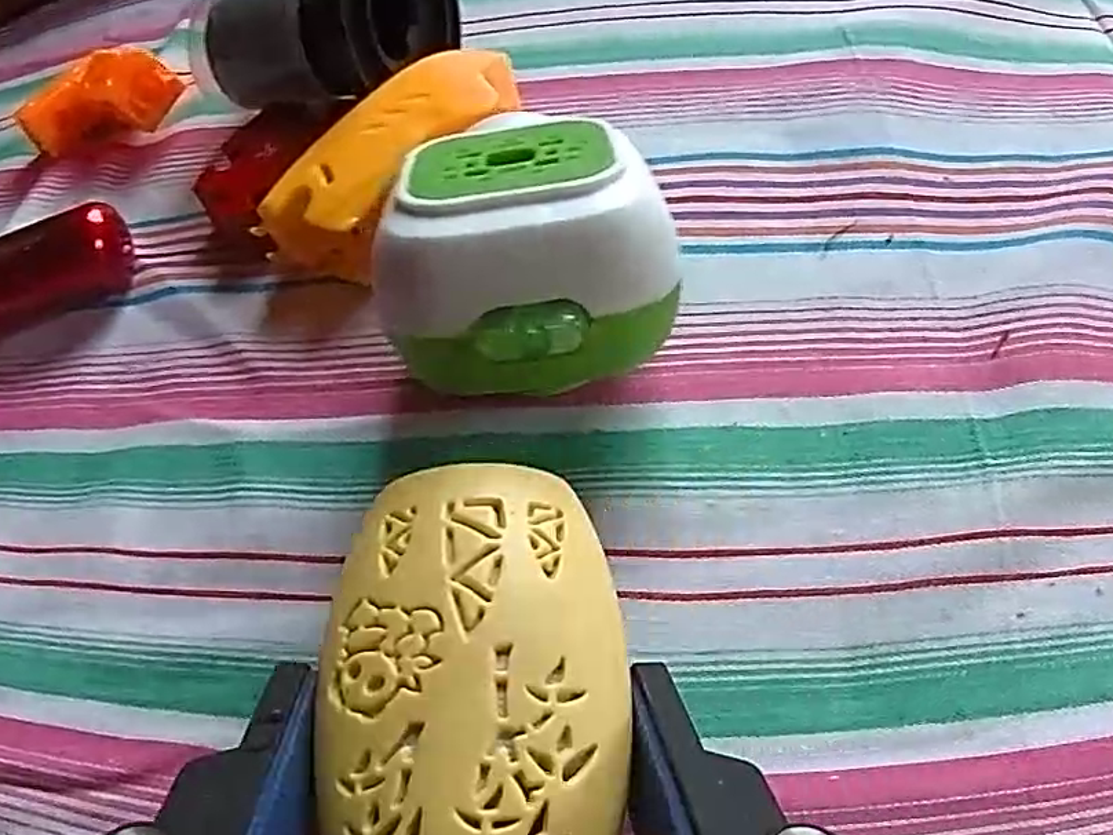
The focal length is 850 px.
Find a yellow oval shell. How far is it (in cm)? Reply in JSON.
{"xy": [470, 746], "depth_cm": 9.6}
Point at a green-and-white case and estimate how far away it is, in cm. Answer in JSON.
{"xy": [525, 270], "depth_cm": 12.3}
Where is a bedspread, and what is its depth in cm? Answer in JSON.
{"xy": [1025, 532], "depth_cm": 12.5}
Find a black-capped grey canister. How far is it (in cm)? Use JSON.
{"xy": [336, 29], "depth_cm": 18.7}
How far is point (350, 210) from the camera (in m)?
0.173
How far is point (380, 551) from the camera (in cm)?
11.6
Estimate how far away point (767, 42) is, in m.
0.207
